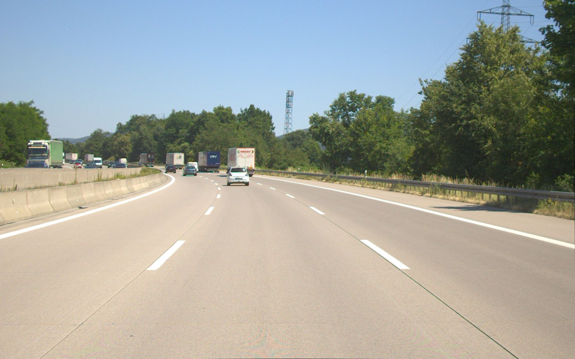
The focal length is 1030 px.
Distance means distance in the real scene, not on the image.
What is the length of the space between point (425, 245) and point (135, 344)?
38.3ft

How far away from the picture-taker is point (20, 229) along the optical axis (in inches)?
967

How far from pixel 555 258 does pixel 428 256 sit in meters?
2.11

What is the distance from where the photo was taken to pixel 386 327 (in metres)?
9.79

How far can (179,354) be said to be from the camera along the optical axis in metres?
8.35

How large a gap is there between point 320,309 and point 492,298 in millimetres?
2273

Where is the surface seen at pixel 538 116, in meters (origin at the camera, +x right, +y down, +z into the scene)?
(12.74, -2.96, 51.75)

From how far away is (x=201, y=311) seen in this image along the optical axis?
35.7ft

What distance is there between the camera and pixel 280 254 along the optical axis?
1783 centimetres

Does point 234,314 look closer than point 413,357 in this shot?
No

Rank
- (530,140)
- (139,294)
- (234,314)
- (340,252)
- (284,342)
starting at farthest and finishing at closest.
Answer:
(530,140), (340,252), (139,294), (234,314), (284,342)

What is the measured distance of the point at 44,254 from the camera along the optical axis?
1803 cm

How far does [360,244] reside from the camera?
1988 centimetres

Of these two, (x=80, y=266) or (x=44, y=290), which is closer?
(x=44, y=290)

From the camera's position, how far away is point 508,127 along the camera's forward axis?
6051 cm

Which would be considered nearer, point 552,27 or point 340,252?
point 340,252

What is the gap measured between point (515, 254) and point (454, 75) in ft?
162

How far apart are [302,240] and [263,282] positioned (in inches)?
277

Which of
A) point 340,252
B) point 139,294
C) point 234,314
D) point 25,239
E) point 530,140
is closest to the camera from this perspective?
point 234,314

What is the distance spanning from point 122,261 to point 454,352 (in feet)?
29.5

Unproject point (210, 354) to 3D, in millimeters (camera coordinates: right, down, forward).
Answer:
(-610, 1448, 8368)

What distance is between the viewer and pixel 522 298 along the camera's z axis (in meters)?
12.0

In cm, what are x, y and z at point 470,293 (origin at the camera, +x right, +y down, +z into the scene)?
(221, 140, 1227)
